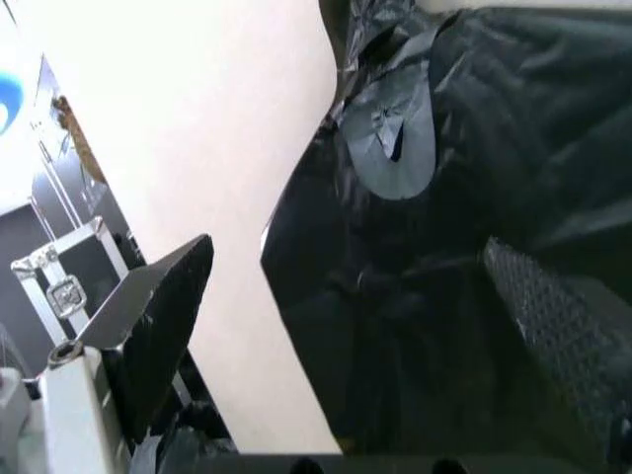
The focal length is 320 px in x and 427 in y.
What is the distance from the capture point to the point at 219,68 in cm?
35.9

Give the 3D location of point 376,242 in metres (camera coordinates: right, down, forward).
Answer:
(0.046, 0.002, 0.229)

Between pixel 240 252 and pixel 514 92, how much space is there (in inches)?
14.40

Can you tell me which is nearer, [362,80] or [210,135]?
[362,80]

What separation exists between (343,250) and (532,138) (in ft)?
0.444

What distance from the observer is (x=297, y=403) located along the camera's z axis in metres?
0.505

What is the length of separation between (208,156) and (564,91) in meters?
0.377

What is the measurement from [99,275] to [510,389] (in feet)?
3.468

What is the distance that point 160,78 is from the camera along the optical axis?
42.7 centimetres

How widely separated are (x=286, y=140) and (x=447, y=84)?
19.4 centimetres

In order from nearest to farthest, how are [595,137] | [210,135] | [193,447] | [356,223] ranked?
[595,137], [356,223], [210,135], [193,447]

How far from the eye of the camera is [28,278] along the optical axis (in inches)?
33.00

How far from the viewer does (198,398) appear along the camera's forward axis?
40.01 inches

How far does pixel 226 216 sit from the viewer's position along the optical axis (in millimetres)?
442

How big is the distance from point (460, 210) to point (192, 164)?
14.78 inches

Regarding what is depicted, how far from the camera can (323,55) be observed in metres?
0.280

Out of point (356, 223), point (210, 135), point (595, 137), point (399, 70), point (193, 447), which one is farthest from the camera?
point (193, 447)

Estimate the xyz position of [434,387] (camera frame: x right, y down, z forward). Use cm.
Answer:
(8.9, 8.1, 23.1)

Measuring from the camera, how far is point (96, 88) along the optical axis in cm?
53.0

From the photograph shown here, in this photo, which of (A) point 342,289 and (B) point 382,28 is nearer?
(B) point 382,28

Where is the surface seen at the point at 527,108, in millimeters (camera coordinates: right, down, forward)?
(101, -46, 150)

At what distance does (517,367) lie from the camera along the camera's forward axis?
0.189 meters

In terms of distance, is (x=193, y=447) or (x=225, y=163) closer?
(x=225, y=163)
